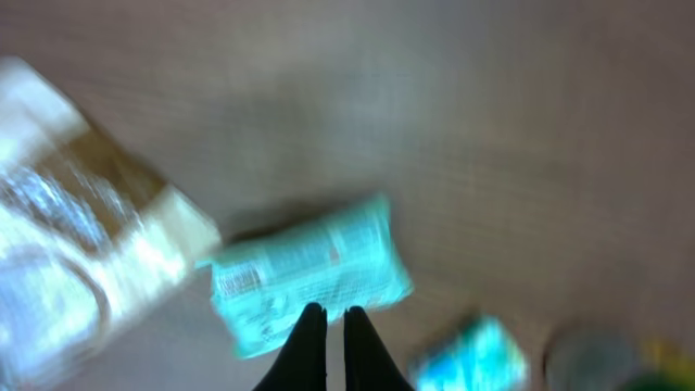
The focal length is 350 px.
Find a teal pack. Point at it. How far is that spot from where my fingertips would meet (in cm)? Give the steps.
Where the fingertips would meet: at (343, 323), depth ~ 9.5 cm
Teal pack: at (327, 264), depth ~ 22.4 cm
Forward = object depth - fingertip depth = 22.4 - 9.5 = 12.9 cm
Right of the fingertips ~ -1.0 cm
Down from the fingertips ~ 1.0 cm
Total distance = sqrt(forward**2 + right**2 + down**2) = sqrt(12.9**2 + (-1.0)**2 + 1.0**2) = 13.0 cm
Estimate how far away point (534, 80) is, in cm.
24.0
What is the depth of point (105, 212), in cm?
22.2
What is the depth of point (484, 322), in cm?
26.8
